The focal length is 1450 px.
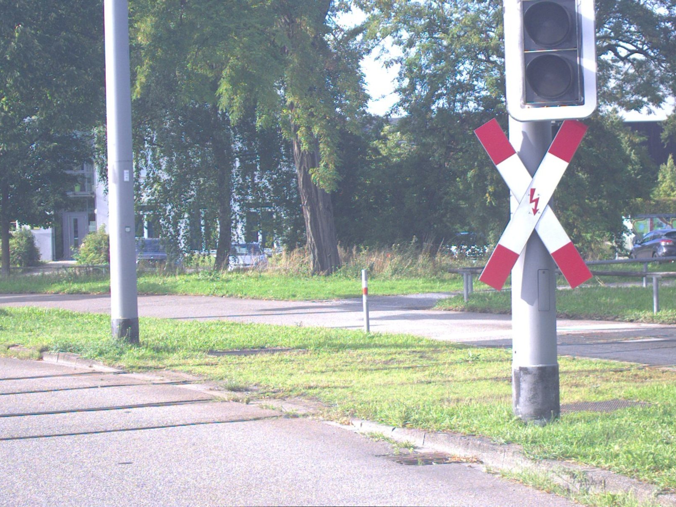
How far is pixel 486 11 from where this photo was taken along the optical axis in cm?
3923

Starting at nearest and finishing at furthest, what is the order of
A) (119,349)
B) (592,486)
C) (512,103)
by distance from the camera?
(592,486), (119,349), (512,103)

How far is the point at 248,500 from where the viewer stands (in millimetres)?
8397

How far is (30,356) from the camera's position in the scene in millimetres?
18419

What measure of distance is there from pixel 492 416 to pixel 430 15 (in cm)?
2800

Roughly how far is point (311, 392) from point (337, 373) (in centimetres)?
179

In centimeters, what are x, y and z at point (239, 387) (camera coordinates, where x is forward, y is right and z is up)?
(1389, -94, -127)

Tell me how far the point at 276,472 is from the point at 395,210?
108 feet

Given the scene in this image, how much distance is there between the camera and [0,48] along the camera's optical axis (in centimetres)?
2448

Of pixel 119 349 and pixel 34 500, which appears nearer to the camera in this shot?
pixel 34 500

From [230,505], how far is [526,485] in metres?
1.81

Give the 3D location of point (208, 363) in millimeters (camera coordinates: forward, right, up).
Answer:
(16833, -1512, -1266)

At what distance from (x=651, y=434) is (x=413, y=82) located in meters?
28.3

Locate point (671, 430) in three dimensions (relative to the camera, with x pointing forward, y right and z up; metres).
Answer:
(10.26, 2.36, -1.24)

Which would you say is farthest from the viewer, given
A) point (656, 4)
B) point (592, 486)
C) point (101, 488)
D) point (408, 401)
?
point (656, 4)

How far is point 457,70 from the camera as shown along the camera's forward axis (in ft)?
120

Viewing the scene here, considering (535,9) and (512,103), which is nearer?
(535,9)

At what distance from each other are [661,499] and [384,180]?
115ft

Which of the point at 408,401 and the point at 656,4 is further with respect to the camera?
the point at 656,4

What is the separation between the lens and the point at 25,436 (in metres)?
11.2

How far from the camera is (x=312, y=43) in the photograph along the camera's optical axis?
27957 mm

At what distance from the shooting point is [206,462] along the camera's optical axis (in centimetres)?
977

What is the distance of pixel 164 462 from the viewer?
9643 mm
